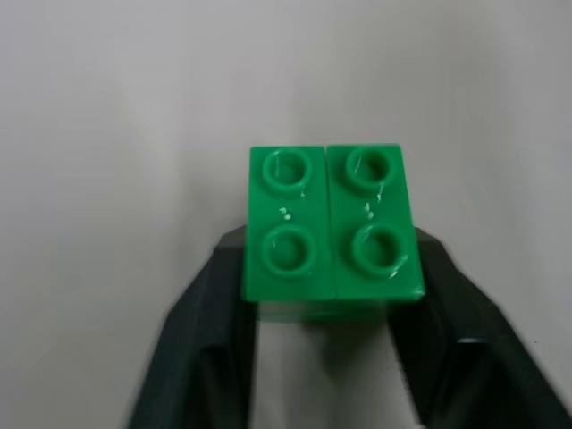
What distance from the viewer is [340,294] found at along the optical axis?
0.07 meters

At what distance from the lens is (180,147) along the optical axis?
0.12 metres

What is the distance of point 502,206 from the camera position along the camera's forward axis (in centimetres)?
10.9

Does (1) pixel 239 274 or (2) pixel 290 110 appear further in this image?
(2) pixel 290 110

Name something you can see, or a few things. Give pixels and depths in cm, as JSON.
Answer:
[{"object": "green cube", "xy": [334, 225], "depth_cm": 7.0}]

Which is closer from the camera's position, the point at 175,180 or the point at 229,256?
the point at 229,256

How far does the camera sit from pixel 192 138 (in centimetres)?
12.3

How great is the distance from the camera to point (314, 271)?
67 mm

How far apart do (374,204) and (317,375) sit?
0.05m

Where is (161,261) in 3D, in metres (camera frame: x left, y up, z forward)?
(0.037, -0.014, 0.105)

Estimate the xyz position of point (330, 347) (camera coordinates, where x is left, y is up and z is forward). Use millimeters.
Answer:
(-12, -35, 93)

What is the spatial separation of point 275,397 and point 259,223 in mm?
49

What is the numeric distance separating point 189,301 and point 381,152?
4.9 centimetres

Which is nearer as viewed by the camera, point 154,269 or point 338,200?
point 338,200

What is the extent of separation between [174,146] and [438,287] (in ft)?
0.31

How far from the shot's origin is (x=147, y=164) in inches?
4.75

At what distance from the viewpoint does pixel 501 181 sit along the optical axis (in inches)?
4.42

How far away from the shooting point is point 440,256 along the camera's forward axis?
0.245ft
